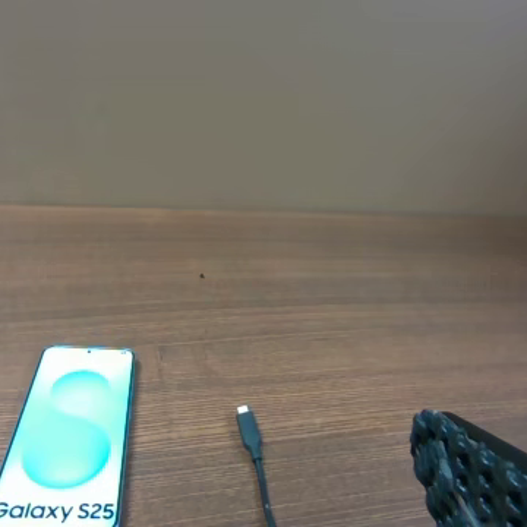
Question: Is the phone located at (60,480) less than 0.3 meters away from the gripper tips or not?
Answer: Yes.

